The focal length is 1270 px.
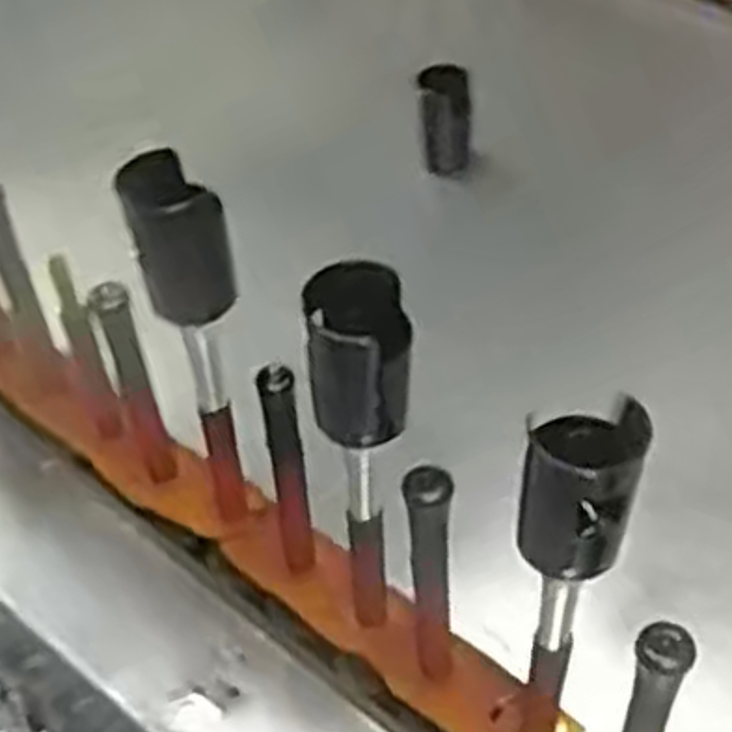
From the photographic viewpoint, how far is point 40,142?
1162mm

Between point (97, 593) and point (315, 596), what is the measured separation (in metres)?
0.127

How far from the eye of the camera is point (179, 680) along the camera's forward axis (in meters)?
0.661

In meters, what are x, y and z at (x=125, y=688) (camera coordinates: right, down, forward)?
(-0.126, 0.168, 0.655)

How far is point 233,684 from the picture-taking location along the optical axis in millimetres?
658

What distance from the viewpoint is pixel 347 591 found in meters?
0.656

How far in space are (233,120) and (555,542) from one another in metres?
0.771

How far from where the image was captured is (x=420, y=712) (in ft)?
2.012

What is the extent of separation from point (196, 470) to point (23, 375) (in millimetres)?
126

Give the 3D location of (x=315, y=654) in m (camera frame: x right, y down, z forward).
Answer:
(-0.027, 0.154, 0.670)

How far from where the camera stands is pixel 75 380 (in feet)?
2.502

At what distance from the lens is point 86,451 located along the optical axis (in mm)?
749

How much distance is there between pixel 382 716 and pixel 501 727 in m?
0.072

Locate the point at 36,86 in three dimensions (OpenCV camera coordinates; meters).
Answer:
(-0.287, -0.241, 1.163)

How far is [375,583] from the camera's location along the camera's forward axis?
2.121ft

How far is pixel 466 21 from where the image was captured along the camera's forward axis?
3.711 feet

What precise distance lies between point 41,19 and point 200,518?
24.81 inches
